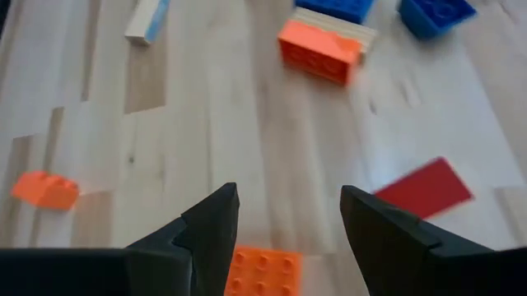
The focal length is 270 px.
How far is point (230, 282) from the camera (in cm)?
17.4
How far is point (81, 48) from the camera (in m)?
0.306
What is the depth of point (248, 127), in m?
0.231
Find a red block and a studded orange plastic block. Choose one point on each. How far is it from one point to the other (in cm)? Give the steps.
Red block: at (431, 190), depth ≈ 16.9 cm
Studded orange plastic block: at (266, 270), depth ≈ 17.3 cm
Gap in the image plane ≈ 11.7 cm
Depth gap = 17.3 - 16.9 = 0.4 cm
Straight-line distance = √(gap in the image plane² + depth gap²) = √(11.7² + 0.4²) = 11.7 cm
